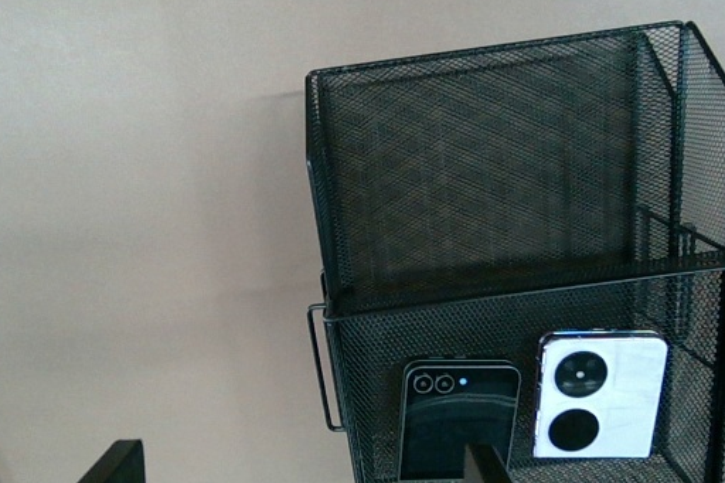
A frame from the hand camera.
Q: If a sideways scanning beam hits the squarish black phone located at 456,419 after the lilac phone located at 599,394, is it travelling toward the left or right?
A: left
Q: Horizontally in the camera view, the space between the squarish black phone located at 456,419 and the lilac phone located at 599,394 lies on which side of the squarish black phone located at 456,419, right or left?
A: right
